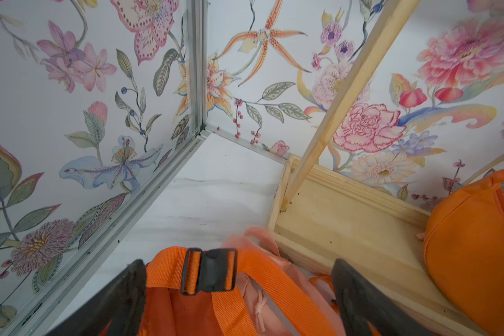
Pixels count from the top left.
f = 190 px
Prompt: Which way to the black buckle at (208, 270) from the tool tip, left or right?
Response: left

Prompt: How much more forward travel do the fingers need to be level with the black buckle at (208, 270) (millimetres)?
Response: 74

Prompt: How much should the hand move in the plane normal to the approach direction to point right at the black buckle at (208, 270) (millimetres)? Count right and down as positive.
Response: -35, 104

